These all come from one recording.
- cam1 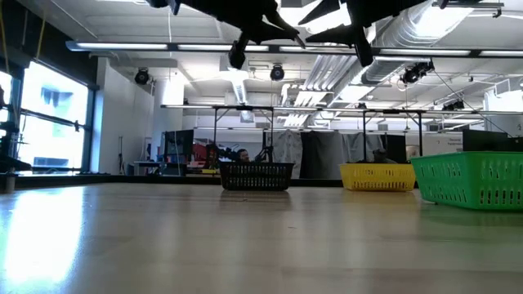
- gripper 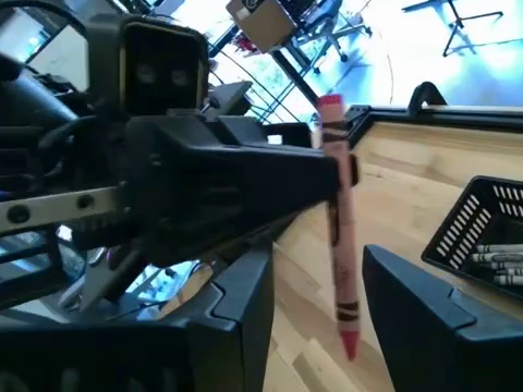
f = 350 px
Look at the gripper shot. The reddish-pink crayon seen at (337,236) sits 113 millimeters from the camera.
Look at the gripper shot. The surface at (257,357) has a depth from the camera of 79 millimeters.
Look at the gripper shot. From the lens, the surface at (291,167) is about 118 millimeters away.
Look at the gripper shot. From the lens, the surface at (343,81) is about 3171 millimeters away.
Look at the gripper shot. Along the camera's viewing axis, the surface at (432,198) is 453 millimeters out.
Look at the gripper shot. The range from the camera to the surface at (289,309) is 517 millimeters.
